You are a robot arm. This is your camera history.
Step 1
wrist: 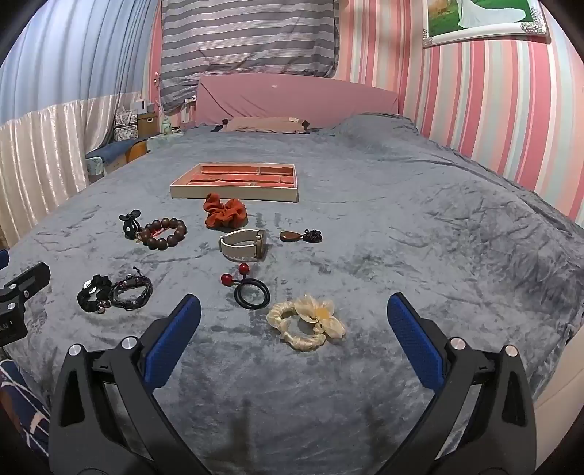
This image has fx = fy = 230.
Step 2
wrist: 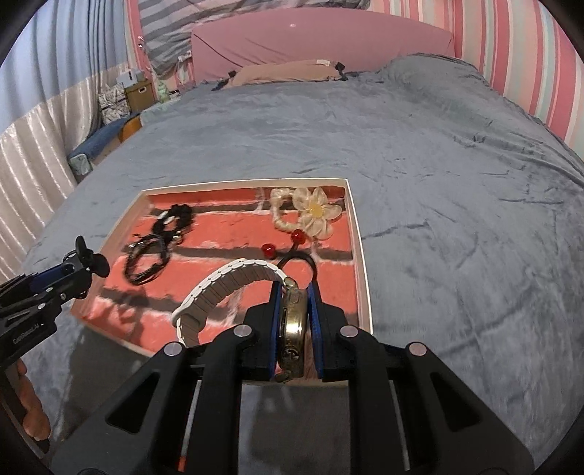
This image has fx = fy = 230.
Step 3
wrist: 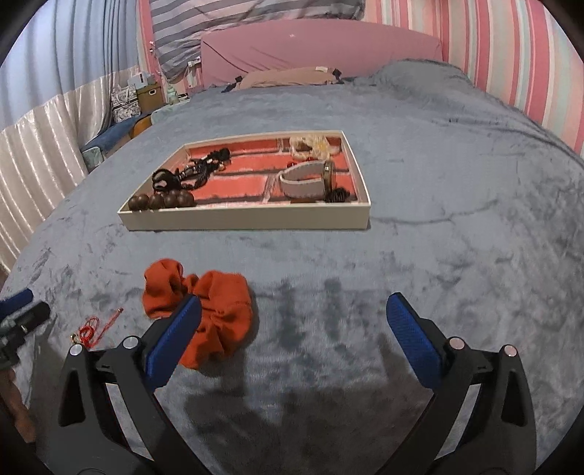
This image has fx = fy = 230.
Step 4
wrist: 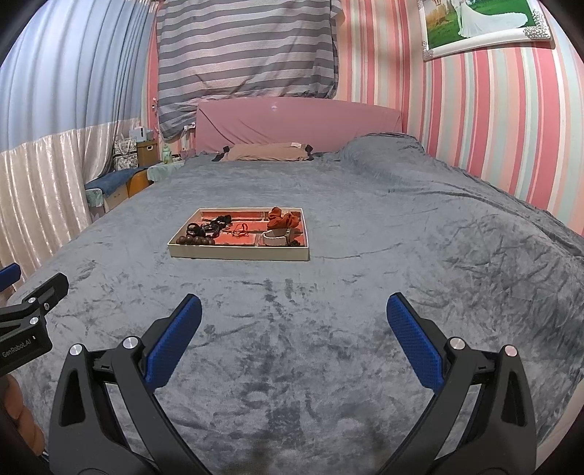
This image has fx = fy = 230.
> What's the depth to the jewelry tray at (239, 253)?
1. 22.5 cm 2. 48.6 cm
2.
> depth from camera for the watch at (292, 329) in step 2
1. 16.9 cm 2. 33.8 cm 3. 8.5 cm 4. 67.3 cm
3.
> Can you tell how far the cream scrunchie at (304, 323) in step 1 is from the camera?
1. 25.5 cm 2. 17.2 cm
1.
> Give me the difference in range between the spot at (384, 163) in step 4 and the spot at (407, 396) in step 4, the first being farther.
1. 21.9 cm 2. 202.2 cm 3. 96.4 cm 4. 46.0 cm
3.
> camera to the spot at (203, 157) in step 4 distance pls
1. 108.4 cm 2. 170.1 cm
2.
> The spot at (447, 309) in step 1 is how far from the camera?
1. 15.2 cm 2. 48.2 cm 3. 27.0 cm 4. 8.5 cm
3.
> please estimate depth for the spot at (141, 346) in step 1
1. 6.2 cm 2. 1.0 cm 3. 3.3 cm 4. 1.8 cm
1.
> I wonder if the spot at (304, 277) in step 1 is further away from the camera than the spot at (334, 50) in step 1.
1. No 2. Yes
1.
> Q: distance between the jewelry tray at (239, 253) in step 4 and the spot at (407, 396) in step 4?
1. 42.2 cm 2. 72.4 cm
1.
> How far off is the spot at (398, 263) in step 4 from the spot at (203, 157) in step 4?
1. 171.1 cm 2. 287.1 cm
1.
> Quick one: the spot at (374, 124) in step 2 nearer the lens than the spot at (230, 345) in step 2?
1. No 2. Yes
1.
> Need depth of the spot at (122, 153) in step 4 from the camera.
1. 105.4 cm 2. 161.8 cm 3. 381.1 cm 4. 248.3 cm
2.
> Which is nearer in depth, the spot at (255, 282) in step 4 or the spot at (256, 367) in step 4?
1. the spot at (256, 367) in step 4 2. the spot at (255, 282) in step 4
1.
